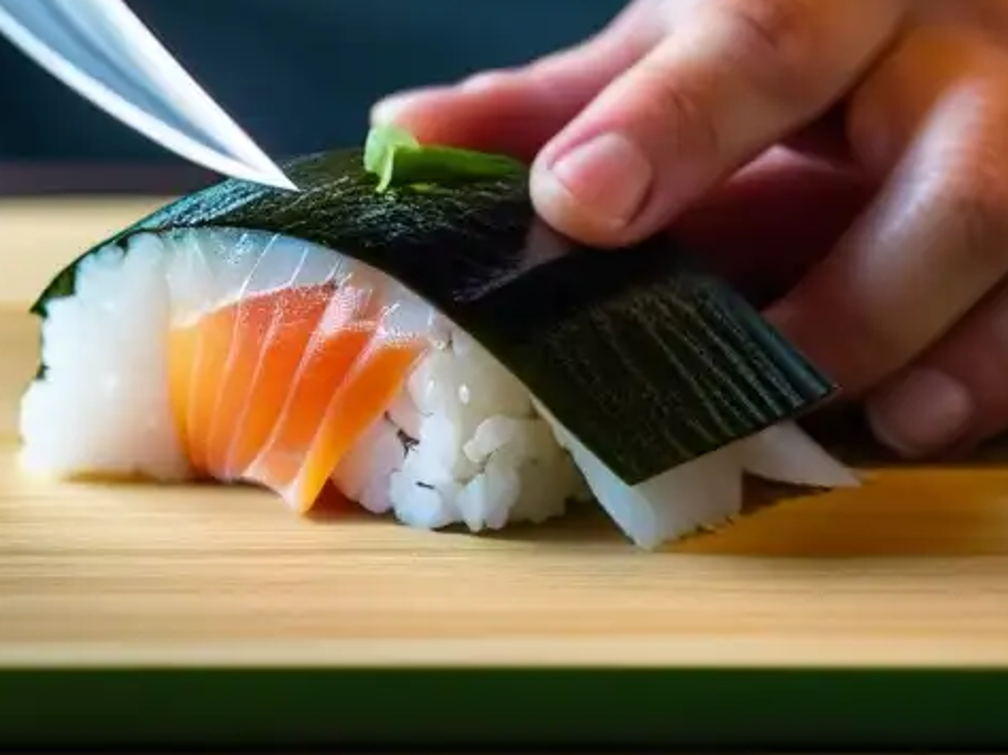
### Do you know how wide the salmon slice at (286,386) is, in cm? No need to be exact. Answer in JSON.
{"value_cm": 2}

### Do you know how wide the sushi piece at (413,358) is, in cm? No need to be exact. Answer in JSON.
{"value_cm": 4}

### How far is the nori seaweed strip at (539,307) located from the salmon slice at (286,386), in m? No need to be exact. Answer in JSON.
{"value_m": 0.03}

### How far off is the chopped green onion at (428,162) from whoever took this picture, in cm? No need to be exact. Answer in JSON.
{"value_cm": 45}

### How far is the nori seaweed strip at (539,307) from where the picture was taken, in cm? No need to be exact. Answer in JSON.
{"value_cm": 43}

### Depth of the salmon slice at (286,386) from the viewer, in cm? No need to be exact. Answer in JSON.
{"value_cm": 44}

